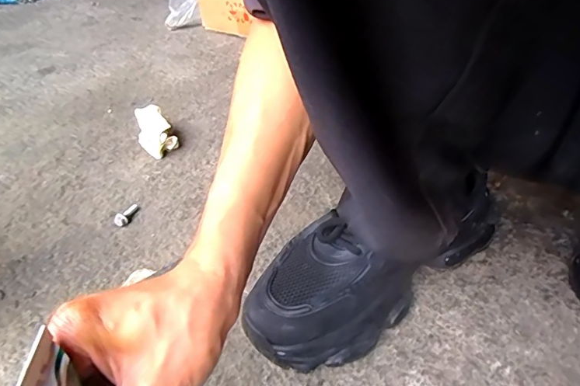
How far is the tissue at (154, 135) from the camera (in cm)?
65.8
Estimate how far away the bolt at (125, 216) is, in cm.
53.8
